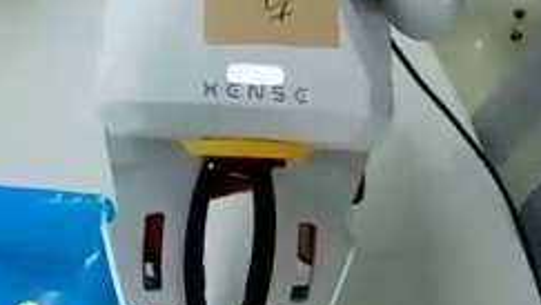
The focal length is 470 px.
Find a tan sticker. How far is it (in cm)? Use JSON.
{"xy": [248, 7], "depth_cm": 8.4}
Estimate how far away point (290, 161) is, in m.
0.15
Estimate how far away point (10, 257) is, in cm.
25.2
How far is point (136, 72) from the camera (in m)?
0.09
